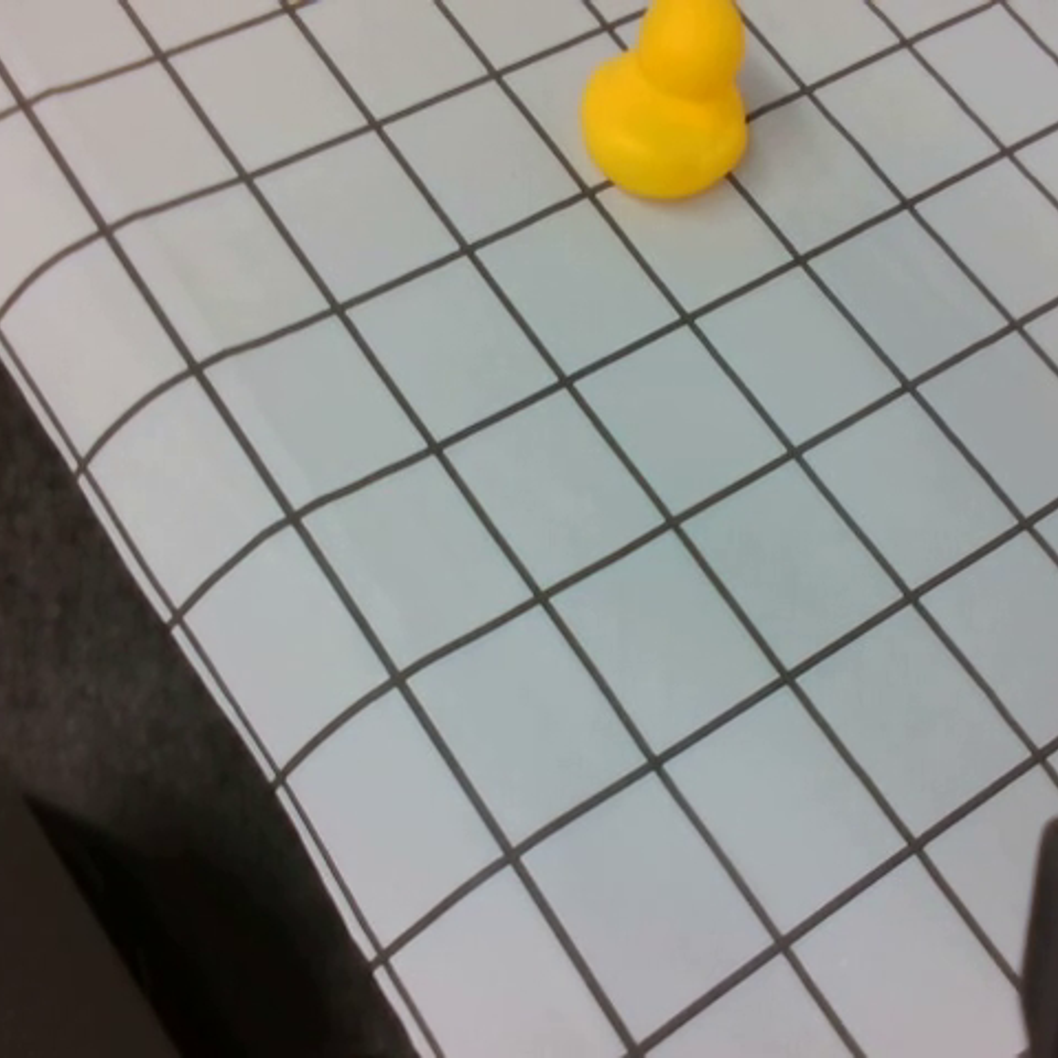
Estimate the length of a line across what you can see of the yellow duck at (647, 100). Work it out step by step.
Physical size: about 4.4 cm
Edge pixels: (583, 100), (741, 100)
Size in the image = 741 - 583 = 158 px
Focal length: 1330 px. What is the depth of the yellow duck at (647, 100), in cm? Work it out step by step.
Distance from the camera = focal length * physical size / size in the image = 1330 * 4.4 / 158 = 37.0 cm
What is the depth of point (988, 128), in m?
0.403
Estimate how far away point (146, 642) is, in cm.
120.7
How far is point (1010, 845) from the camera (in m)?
0.309
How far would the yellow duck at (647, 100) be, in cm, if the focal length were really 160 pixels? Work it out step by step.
Distance from the camera = focal length * physical size / size in the image = 160 * 4.4 / 158 = 4.5 cm
